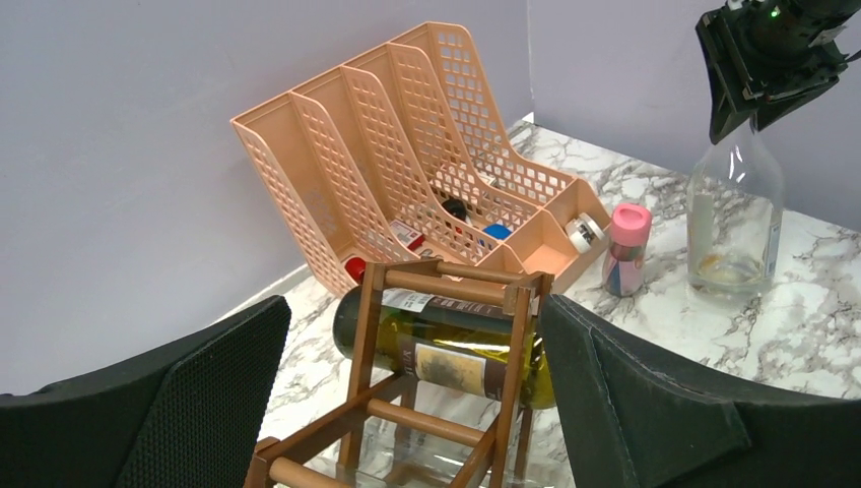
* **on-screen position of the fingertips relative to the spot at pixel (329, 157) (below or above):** below
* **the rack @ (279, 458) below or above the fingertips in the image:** below
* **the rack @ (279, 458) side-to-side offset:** left: 8 cm
